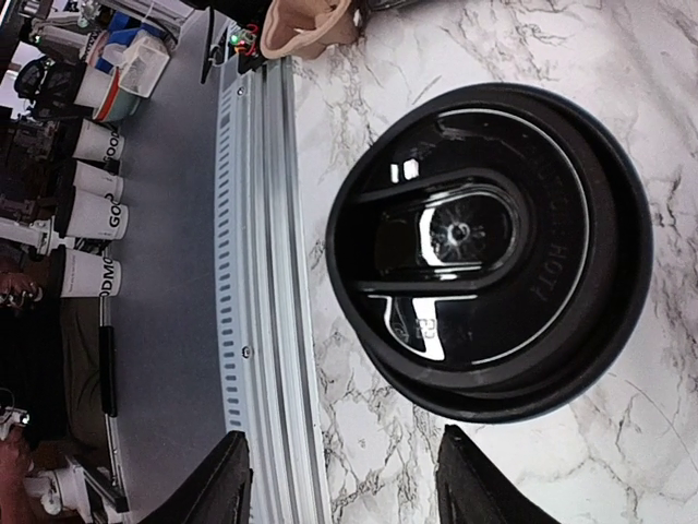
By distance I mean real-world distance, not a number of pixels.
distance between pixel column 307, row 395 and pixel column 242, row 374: 8 cm.
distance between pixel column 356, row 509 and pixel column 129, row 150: 70 cm.
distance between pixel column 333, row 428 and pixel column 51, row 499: 88 cm.
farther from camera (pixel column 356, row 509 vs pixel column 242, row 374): Pixel column 242, row 374.
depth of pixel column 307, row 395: 27 cm.
